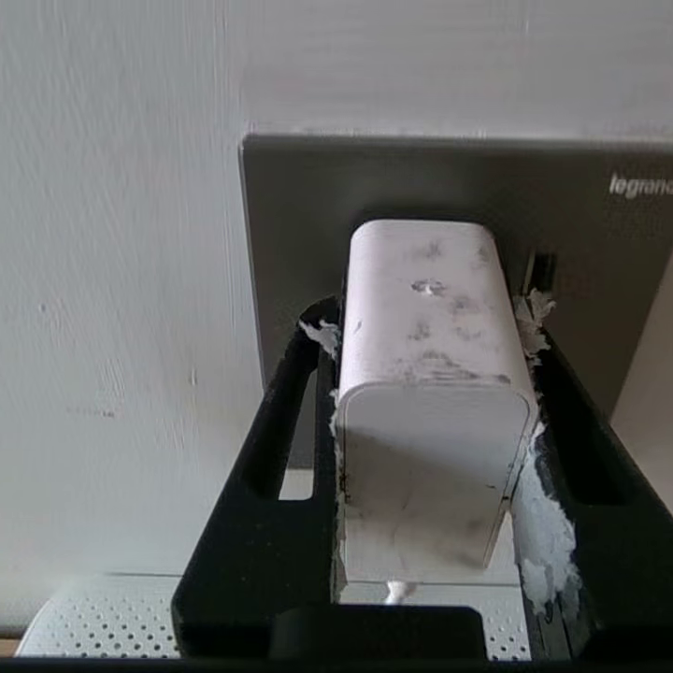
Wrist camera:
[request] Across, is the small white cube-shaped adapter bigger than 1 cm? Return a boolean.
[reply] true
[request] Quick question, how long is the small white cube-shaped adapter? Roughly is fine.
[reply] Roughly 7 cm.
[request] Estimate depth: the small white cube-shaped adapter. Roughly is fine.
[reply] About 9 cm from the camera.
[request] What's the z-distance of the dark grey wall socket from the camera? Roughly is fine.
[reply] Somewhere near 12 cm.
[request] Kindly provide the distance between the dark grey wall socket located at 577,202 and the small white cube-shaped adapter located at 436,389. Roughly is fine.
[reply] Straight line: 6 cm.
